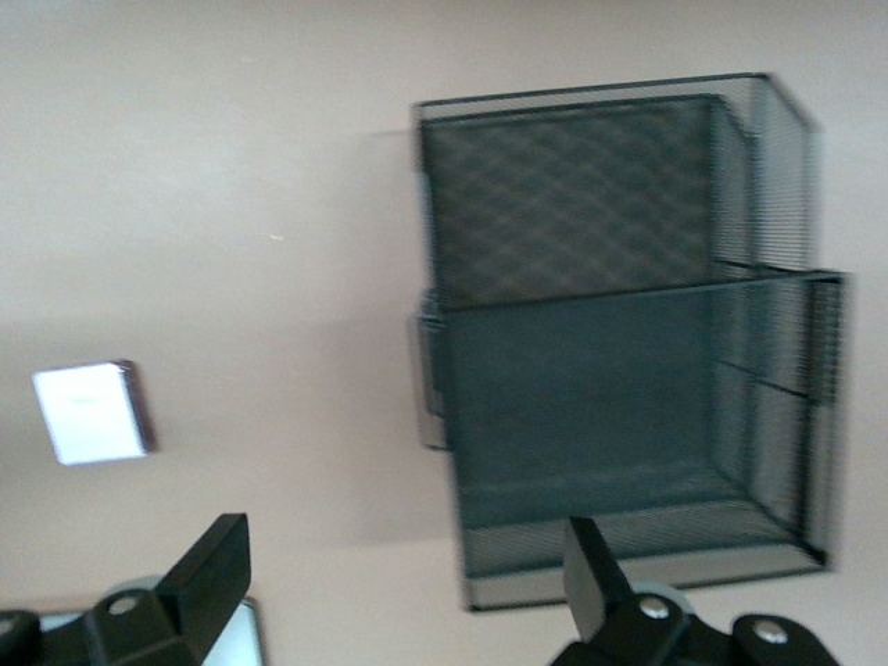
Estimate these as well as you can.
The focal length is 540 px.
Can the hand, opened 200 millimeters, get around the lilac phone seen at (92, 412)?

yes

What is the distance between the camera and the lilac phone seen at (92, 412) (millimetres)?

460 millimeters

